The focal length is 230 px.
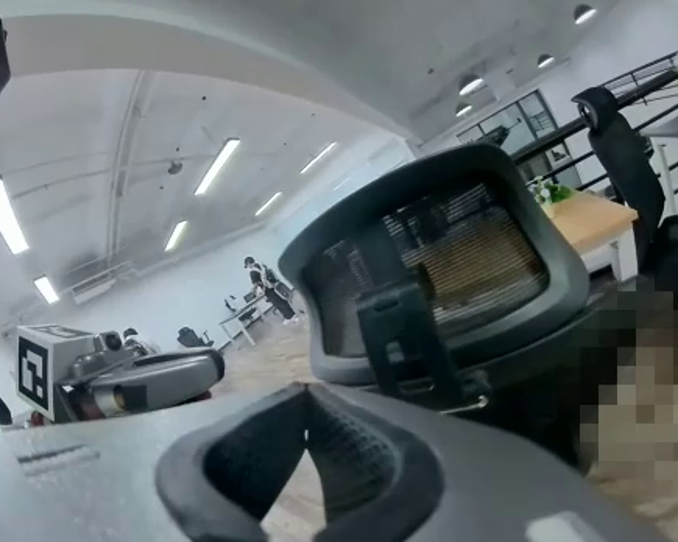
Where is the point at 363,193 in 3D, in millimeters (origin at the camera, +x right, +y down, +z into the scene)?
(22, -66, 199)

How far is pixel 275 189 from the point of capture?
21.919 feet

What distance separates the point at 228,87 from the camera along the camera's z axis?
257.0 centimetres

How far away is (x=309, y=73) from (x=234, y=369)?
4.418m

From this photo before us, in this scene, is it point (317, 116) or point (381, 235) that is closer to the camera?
point (381, 235)

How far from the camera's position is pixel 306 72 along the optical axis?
1287 millimetres

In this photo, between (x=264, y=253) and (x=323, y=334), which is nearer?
(x=323, y=334)

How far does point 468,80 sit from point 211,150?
198.18 inches

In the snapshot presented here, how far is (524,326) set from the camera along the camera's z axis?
0.177 metres

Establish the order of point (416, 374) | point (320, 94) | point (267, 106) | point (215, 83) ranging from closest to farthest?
1. point (416, 374)
2. point (320, 94)
3. point (215, 83)
4. point (267, 106)

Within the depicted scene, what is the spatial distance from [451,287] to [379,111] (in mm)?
3277

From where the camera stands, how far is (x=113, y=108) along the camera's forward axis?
1.410m

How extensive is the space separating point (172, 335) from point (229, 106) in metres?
5.132

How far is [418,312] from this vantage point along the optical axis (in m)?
0.174

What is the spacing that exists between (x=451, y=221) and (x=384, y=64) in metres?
4.709

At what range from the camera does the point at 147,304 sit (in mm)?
4492

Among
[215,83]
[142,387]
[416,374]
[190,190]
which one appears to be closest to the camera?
[142,387]

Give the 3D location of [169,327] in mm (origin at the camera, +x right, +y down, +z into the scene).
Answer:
(-4067, 1418, 4746)

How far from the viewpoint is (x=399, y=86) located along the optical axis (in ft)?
13.858

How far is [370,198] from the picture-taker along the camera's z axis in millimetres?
200

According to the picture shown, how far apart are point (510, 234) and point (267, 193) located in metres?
7.342

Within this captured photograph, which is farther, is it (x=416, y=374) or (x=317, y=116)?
(x=317, y=116)

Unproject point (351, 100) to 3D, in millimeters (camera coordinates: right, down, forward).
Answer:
(162, -1673, 2022)
